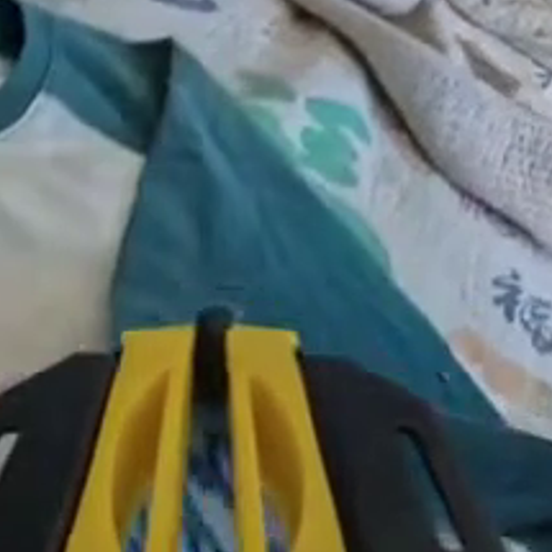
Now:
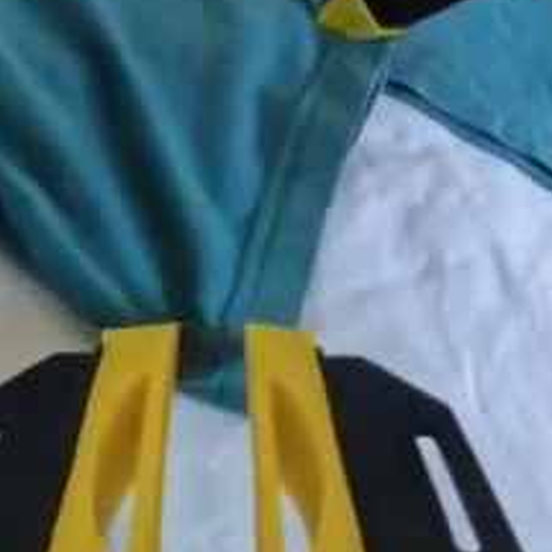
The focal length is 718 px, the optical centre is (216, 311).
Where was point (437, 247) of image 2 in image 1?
out of view
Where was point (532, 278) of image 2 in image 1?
out of view
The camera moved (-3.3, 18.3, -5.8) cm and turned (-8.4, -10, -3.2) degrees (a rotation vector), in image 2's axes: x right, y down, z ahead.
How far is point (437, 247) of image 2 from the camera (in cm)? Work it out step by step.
Same point in image 1: out of view, so can't triangulate
Depth ~ 26.2 cm
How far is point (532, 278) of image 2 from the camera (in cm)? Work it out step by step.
Same point in image 1: out of view, so can't triangulate
Depth ~ 27.5 cm
